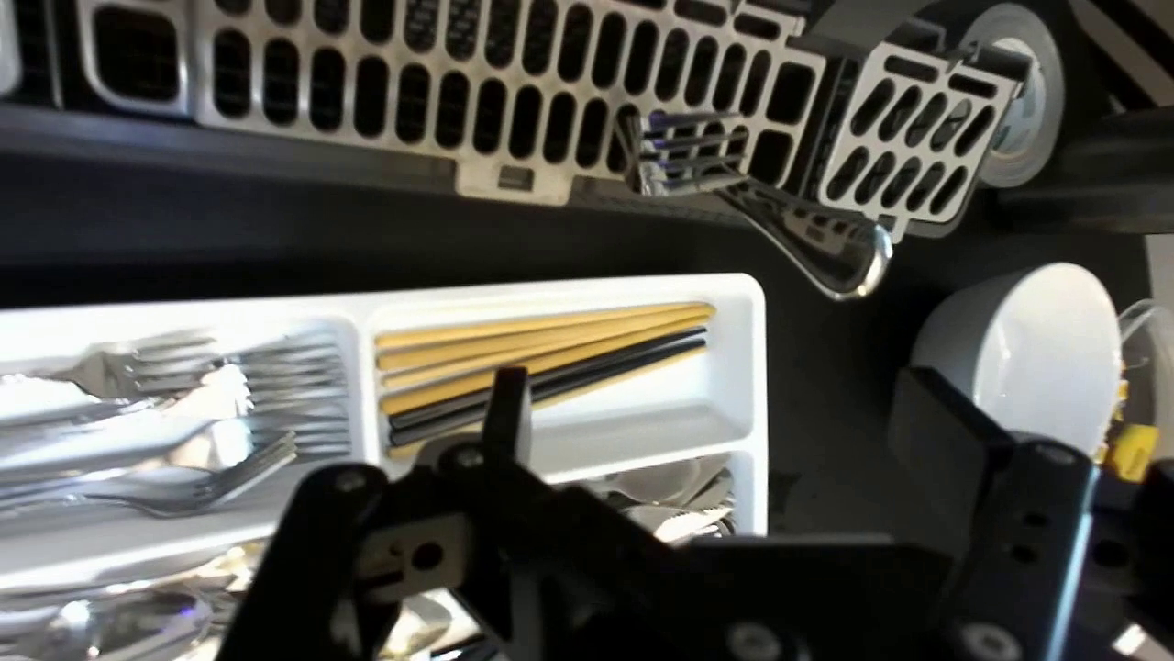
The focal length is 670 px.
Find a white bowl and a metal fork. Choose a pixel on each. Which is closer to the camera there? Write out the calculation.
White bowl: pixel (1021, 336), depth ≈ 51.8 cm
Metal fork: pixel (833, 241), depth ≈ 19.2 cm
Depths: 19.2 < 51.8
Closer to the camera: metal fork
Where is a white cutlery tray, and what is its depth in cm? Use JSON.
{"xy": [682, 411], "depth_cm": 42.0}
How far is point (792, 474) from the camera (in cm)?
47.3
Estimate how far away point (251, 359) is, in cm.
30.9
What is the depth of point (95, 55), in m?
0.18
